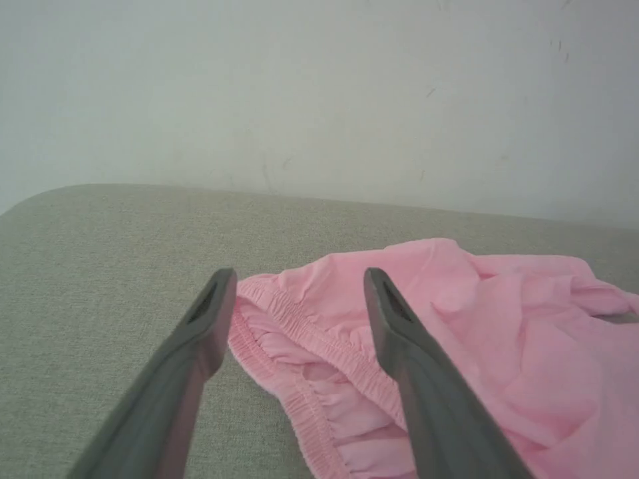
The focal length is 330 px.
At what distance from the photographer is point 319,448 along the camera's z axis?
0.548 feet

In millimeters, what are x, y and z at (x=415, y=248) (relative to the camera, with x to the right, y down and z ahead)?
(74, 7, 256)

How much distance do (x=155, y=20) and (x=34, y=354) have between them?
1.379 ft

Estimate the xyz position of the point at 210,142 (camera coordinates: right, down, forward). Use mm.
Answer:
(-175, -156, 519)

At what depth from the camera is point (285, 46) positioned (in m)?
0.437

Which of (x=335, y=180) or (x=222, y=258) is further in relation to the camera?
(x=335, y=180)

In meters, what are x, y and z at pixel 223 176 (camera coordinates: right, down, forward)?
(-0.165, -0.107, 0.557)

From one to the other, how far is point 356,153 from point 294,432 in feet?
1.431

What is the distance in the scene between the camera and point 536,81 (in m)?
0.468

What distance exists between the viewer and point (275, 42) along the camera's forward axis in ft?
1.424

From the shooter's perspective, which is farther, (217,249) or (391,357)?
(217,249)

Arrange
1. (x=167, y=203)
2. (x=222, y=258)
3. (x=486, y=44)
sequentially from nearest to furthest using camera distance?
(x=222, y=258), (x=167, y=203), (x=486, y=44)

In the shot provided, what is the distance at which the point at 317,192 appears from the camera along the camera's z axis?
22.76 inches

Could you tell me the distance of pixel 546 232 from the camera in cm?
41.2

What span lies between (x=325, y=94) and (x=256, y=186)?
0.194 meters

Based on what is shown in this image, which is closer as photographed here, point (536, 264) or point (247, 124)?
point (536, 264)

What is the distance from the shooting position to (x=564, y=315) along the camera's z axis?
0.868ft

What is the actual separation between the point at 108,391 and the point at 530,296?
1.016ft

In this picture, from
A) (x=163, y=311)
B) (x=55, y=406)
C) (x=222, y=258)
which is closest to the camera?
(x=55, y=406)

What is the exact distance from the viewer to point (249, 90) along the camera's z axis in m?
0.472

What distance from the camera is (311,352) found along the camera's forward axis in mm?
210

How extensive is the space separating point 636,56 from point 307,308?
59.4cm

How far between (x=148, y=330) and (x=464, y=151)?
0.514 metres
